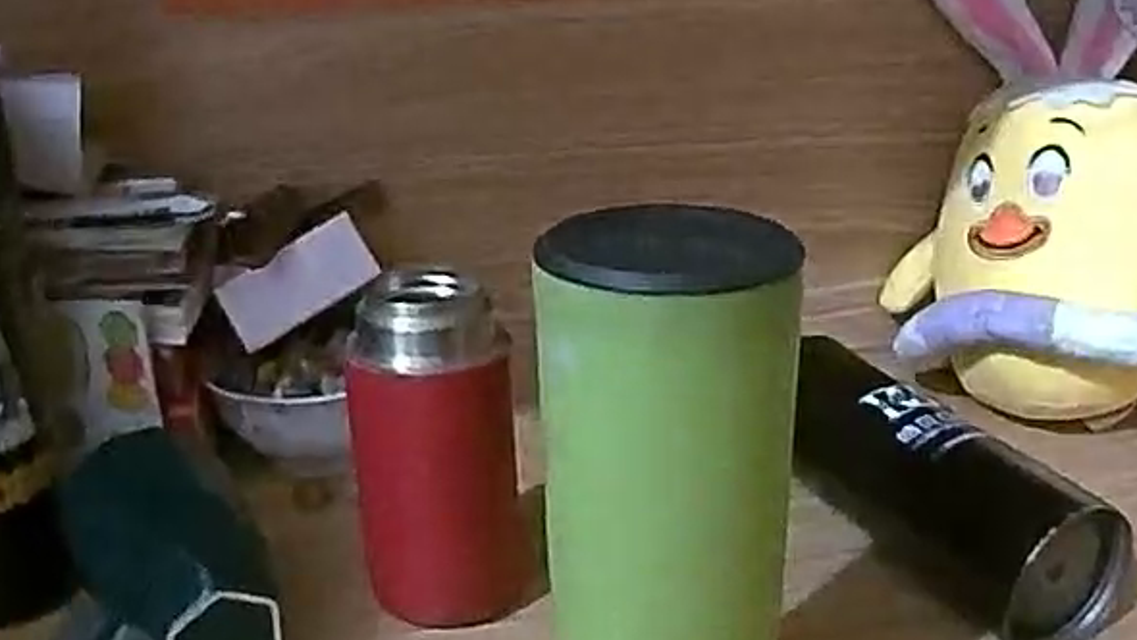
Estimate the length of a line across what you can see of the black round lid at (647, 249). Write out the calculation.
Real span ≈ 6.3 cm
Opposite edges: (534, 249), (802, 249)
Span in the image = 802 − 534 = 268 px
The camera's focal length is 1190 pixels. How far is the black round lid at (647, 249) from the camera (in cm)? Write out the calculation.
Depth = focal length × real span ÷ span in the image = 1190 × 6.3 ÷ 268 = 28.0 cm
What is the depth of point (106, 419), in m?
0.47
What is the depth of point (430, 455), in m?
0.40
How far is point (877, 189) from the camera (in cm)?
67.3
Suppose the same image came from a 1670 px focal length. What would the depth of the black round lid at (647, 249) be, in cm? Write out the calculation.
Depth = focal length × real span ÷ span in the image = 1670 × 6.3 ÷ 268 = 39.3 cm
